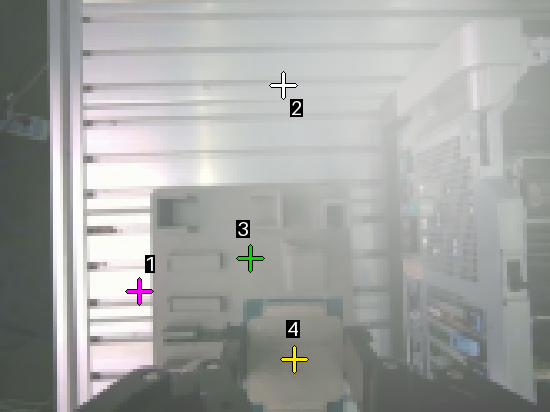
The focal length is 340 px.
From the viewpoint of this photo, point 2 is 38 cm away.
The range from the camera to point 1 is 37 cm.
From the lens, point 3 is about 37 cm away.
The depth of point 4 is 14 cm.
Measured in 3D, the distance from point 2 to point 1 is 28 cm.
